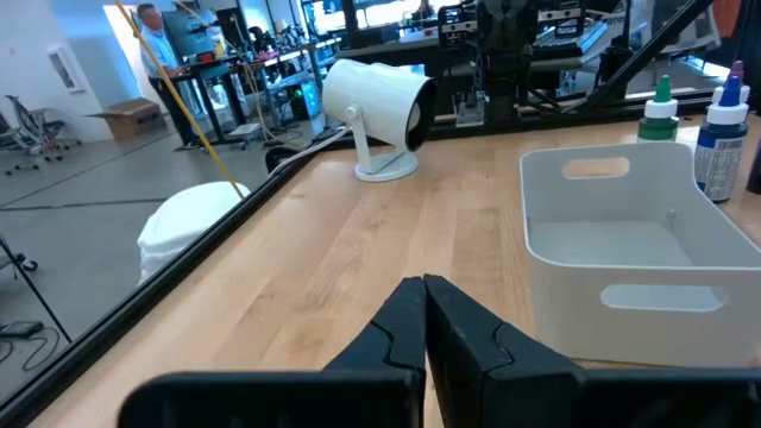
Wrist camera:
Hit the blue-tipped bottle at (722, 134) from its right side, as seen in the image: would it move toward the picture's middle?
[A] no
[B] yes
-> [B]
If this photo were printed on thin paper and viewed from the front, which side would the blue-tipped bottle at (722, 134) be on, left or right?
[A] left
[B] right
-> [B]
